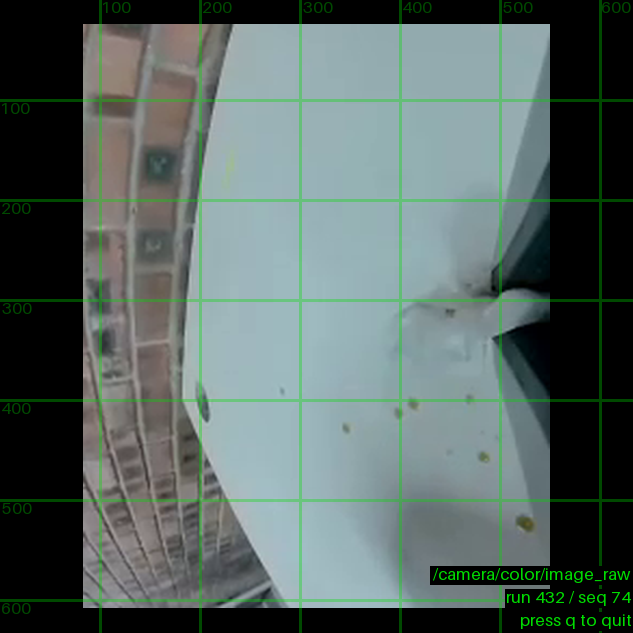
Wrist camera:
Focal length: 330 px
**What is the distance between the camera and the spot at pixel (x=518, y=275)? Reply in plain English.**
Its depth is about 84 mm.

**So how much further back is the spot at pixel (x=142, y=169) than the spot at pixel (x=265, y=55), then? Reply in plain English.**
Looks like 101 mm.

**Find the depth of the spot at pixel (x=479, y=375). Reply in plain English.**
Estimated at 121 mm.

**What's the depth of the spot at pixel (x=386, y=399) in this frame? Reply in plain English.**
Roughly 164 mm.

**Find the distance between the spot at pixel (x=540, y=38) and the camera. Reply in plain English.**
80 mm or so.

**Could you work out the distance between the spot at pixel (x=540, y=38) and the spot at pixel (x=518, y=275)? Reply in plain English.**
Roughly 93 mm in a straight line.

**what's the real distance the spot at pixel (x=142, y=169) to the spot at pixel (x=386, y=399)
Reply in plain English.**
~351 mm

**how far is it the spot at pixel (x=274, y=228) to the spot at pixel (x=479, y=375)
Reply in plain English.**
It's about 172 mm.

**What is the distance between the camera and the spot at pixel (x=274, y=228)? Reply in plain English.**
It's roughly 233 mm from the lens.

